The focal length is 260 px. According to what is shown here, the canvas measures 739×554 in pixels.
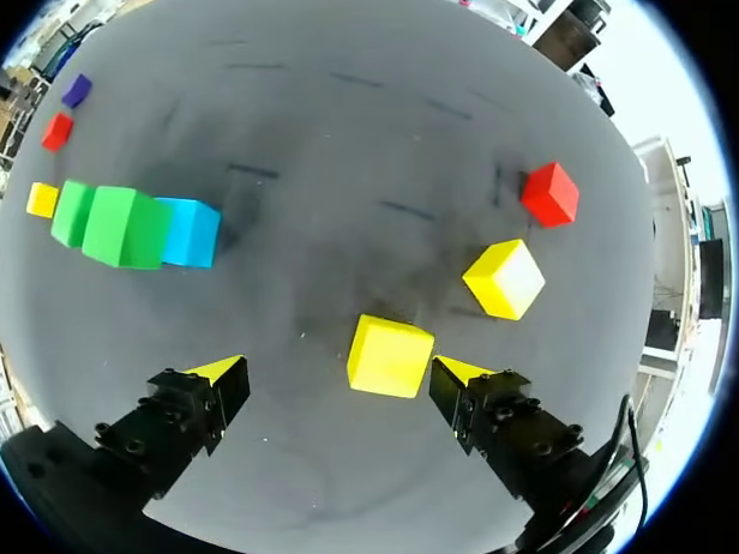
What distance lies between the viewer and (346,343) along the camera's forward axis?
12.9cm

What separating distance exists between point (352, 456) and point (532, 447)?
122 millimetres

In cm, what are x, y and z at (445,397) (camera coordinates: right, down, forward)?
(3.2, 4.9, 9.3)

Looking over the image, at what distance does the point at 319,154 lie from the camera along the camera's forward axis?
127 millimetres

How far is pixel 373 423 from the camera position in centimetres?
13.2

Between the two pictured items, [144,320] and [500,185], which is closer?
[144,320]

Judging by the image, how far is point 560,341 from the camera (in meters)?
0.156

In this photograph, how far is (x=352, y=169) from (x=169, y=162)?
119 millimetres

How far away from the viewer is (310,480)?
125 millimetres

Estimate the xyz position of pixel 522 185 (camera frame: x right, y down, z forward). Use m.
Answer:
(0.110, -0.064, 0.149)

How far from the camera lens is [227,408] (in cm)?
7.6

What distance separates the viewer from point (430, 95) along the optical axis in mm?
139

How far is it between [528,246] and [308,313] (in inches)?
5.79

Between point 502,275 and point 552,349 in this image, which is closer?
point 502,275

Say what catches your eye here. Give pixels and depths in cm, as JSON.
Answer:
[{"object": "red cube", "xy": [551, 193], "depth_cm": 12.0}]

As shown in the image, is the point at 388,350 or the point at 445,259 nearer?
the point at 388,350

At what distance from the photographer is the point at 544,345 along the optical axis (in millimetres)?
152

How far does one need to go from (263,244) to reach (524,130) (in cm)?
21.2
